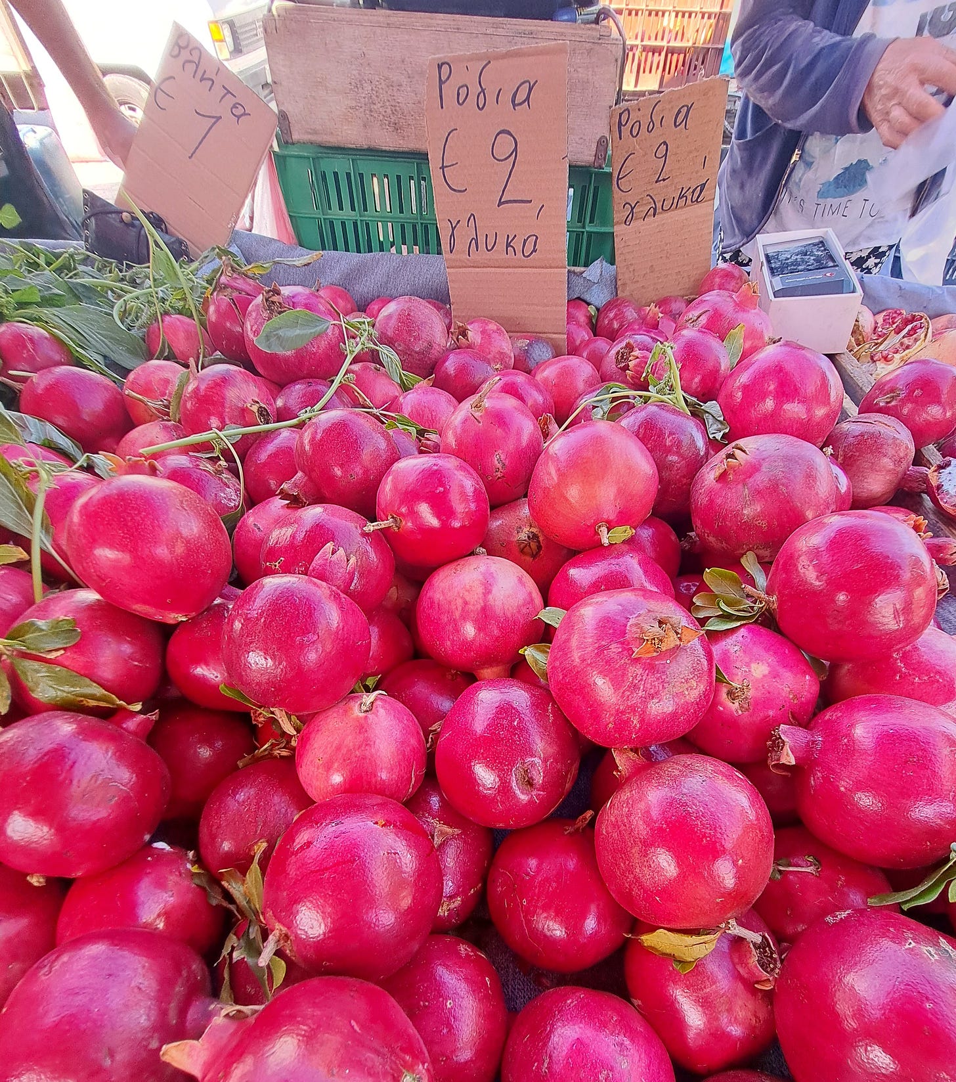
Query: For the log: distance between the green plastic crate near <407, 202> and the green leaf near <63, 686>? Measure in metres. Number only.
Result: 0.833
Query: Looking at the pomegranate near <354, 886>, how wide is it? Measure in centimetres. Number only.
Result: 9.6
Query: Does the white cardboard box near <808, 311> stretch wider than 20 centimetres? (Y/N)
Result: N
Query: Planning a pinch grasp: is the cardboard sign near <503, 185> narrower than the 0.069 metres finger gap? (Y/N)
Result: N
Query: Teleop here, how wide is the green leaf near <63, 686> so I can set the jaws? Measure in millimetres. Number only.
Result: 20
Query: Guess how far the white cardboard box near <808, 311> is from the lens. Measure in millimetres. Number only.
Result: 812
